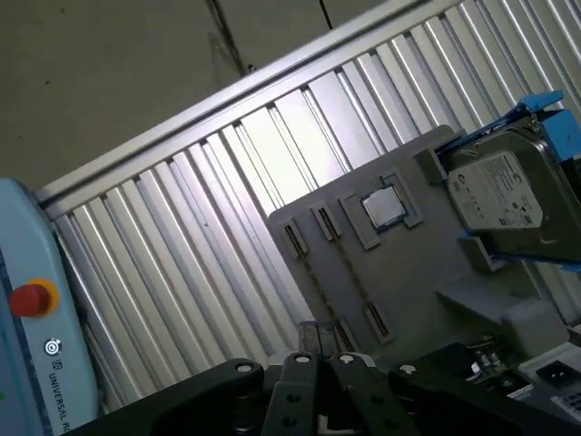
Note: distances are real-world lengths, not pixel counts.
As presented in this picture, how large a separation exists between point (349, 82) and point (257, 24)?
89.4cm

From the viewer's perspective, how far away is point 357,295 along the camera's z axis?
0.35 meters

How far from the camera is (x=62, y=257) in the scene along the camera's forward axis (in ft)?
1.21

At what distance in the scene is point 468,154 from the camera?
28.3 centimetres

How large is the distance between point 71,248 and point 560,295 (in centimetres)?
50.3

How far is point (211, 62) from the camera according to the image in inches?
45.16

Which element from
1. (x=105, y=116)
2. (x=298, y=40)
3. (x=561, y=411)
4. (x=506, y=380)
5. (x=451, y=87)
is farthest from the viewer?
(x=105, y=116)

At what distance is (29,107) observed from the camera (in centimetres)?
117.8

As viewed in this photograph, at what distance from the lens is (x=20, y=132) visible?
3.863ft

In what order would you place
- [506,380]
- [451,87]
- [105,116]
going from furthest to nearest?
[105,116] → [451,87] → [506,380]

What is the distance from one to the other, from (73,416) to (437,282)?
374 mm

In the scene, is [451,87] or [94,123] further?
[94,123]

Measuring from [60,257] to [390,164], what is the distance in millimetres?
337

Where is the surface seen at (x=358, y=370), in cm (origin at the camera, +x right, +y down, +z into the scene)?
(1.9, 4.3, 10.4)

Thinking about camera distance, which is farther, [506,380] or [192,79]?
[192,79]

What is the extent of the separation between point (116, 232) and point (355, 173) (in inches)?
9.92

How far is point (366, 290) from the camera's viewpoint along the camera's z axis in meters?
0.35

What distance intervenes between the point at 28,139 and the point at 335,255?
1267 millimetres

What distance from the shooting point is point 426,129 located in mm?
362

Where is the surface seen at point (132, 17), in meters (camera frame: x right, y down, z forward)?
(-0.516, -0.666, 1.156)

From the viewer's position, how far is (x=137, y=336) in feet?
1.21

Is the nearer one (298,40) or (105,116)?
(298,40)

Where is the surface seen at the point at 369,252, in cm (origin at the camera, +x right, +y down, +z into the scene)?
(7.7, 2.9, 35.5)
